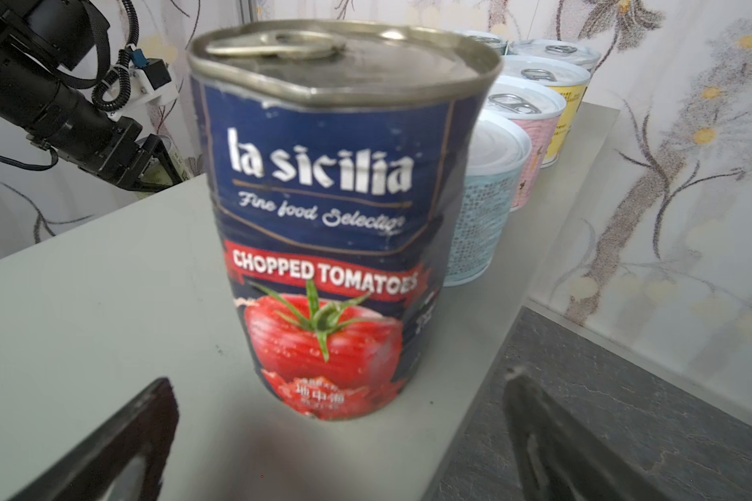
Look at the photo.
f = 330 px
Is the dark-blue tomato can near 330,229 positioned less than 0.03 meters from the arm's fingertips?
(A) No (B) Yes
A
